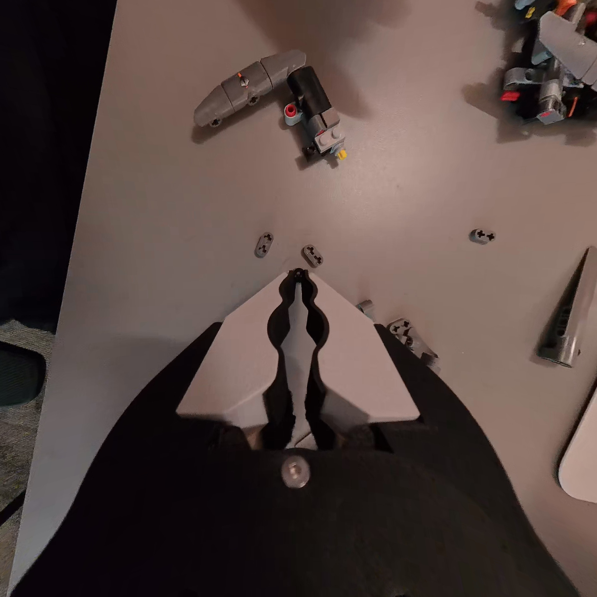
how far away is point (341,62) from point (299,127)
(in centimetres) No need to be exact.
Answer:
4 cm
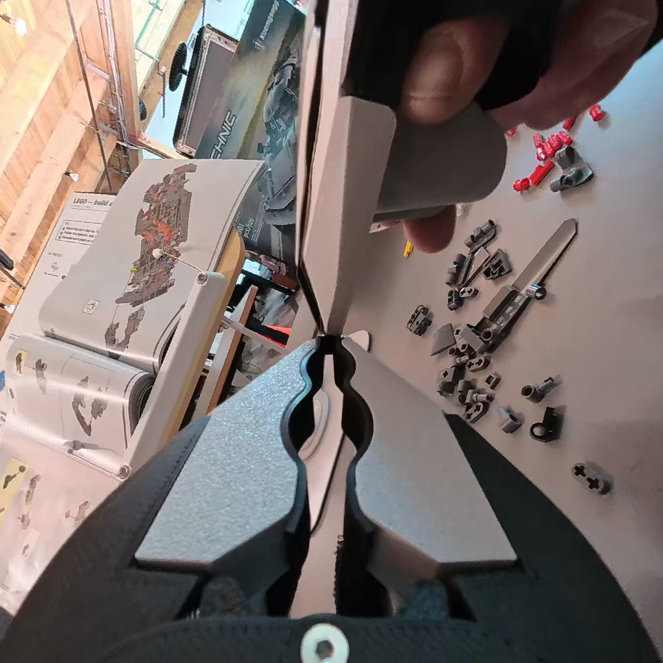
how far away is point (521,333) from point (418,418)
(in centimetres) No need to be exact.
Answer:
17 cm
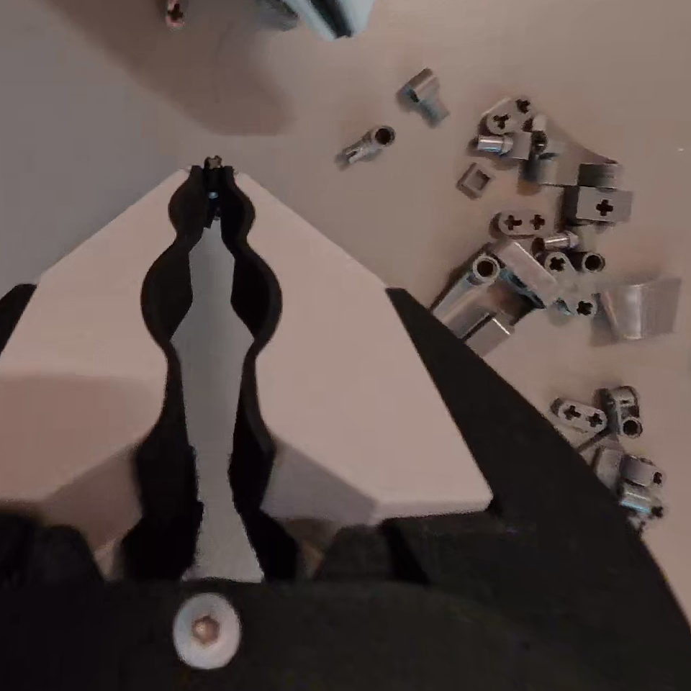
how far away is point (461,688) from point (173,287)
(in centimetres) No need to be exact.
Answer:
7 cm
